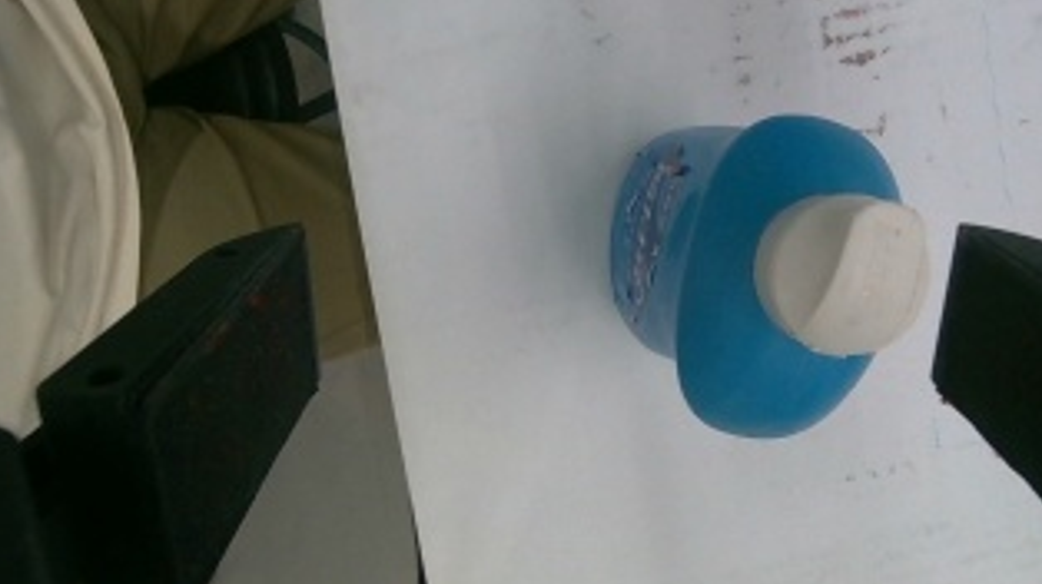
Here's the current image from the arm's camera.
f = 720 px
Suppose a toy car drives from the bottle located at (771,253) straight to the photo's left side. Does it have to cross the middle of the photo? Return JSON.
Answer:
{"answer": "yes"}
To slide the bottle located at (771,253) toward the centre of the photo, which side of it should I push, left or right? Return JSON.
Answer:
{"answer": "right"}
Seen through the front of a slide of this image, which side holds the cap located at (844,247), left or right? Return JSON.
Answer:
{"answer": "right"}
